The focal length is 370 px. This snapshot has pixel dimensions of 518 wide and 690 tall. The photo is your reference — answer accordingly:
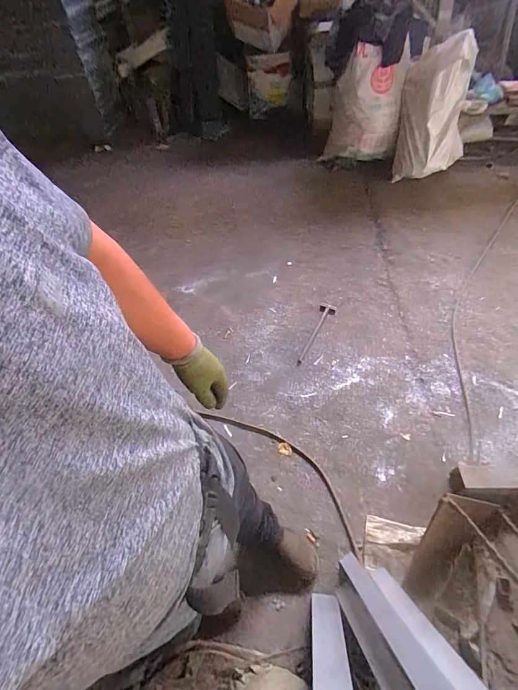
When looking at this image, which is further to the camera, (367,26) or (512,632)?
(367,26)

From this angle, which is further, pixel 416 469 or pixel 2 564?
pixel 416 469

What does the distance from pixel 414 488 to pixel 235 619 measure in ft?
2.38

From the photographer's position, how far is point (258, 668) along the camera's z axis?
1.03m

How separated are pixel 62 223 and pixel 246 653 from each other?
124.9 centimetres

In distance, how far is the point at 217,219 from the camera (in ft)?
7.97

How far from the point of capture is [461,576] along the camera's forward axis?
112.1 cm

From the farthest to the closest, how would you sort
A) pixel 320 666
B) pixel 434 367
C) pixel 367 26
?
pixel 367 26, pixel 434 367, pixel 320 666

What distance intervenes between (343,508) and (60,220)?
4.188ft

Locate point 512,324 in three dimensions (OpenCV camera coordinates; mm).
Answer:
(1192, -95, 1720)

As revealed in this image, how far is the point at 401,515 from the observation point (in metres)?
1.24

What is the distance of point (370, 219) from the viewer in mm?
2165

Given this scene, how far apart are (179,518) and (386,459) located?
118.3 cm

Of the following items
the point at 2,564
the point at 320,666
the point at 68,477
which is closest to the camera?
the point at 2,564

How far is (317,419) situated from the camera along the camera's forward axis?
149.0 centimetres

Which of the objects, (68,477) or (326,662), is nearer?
(68,477)

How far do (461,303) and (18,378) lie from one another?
1.97m

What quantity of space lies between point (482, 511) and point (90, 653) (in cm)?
122.1

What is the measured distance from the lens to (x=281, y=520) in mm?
1266

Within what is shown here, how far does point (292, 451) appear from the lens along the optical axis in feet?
4.66

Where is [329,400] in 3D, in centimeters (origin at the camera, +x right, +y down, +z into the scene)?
(29.5, 23.2, 153.5)

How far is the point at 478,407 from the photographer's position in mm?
1486

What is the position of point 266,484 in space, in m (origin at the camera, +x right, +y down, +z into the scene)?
(0.026, 0.512, 1.343)
